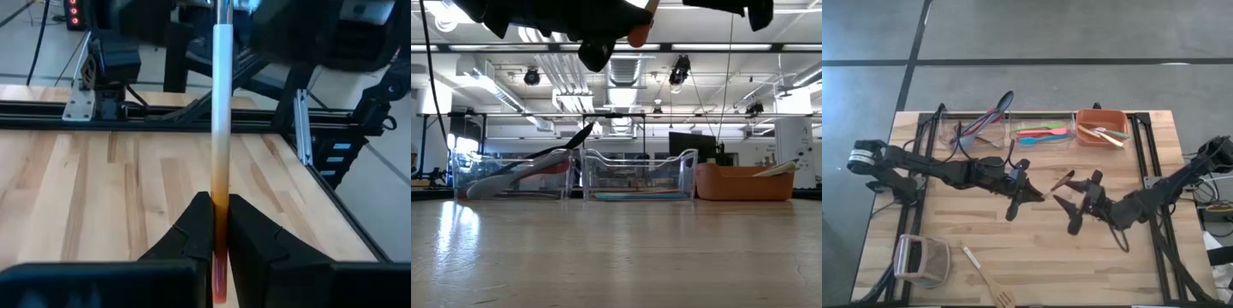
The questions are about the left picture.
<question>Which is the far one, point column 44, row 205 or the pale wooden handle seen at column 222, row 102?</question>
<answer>Point column 44, row 205.</answer>
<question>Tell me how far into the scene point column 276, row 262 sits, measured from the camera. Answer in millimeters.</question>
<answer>59 millimeters.</answer>
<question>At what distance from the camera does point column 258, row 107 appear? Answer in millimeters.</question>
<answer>690 millimeters.</answer>
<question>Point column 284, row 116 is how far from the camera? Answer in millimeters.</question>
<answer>593 millimeters.</answer>
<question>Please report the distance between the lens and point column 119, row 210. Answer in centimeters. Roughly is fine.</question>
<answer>37 centimeters.</answer>
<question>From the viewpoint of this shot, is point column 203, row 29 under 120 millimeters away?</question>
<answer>Nope.</answer>
